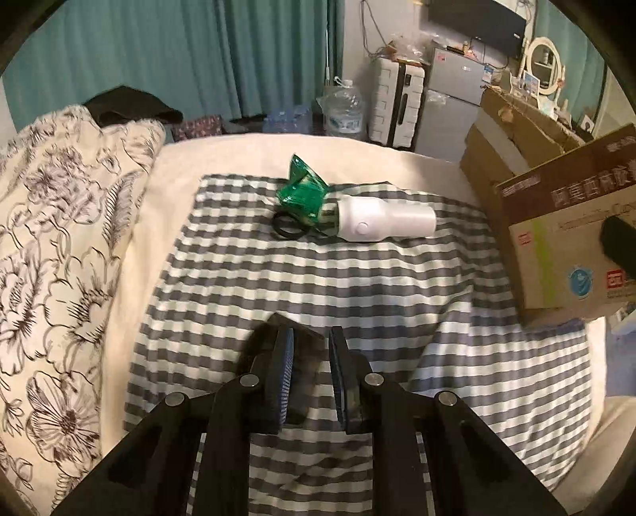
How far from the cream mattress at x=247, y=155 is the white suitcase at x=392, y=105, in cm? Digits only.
126.1

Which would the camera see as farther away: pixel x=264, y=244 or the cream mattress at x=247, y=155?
cream mattress at x=247, y=155

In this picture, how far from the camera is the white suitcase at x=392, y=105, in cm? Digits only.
111.5

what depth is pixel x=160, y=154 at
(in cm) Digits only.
35.1

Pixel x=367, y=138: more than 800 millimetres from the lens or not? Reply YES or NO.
YES

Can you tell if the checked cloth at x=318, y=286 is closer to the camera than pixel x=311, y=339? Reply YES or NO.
NO

